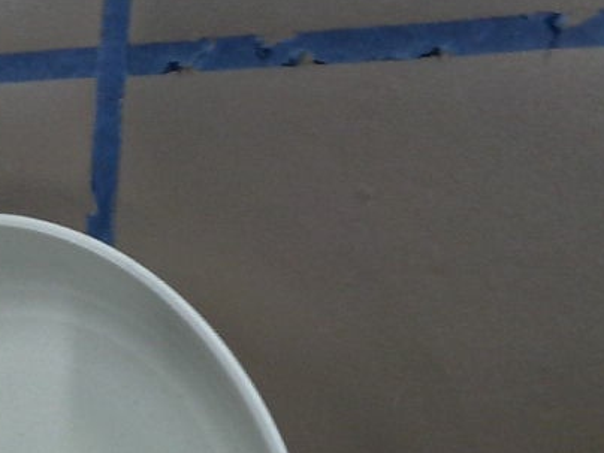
[request] In this picture, how far from the camera is the spot at [256, 162]?
[reply] Roughly 0.195 m
[request] From this vantage point, how far off is the spot at [373, 5]?
[reply] Roughly 0.190 m
[request] The spot at [168, 308] is how far from the spot at [251, 346]?
[reply] Roughly 0.027 m
